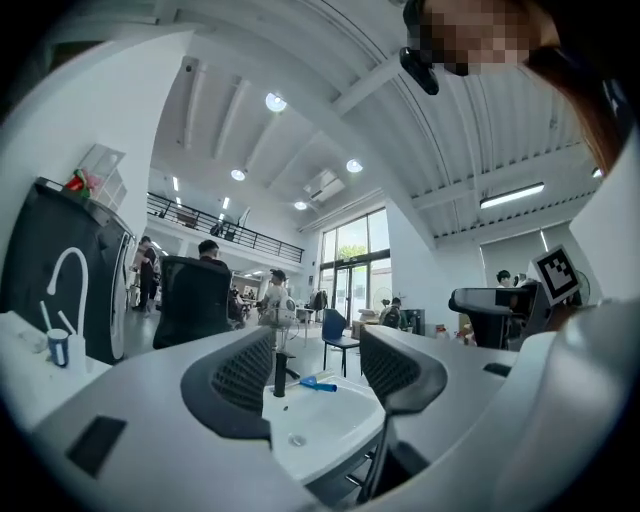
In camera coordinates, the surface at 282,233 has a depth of 26.5 ft.
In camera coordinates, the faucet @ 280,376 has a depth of 1.6 ft.
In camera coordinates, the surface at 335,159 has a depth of 17.4 ft.
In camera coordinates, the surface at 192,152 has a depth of 15.7 ft.
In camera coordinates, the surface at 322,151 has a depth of 16.6 ft.
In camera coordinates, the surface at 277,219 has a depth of 25.9 ft.
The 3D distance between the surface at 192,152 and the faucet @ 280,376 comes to 28.3 ft.
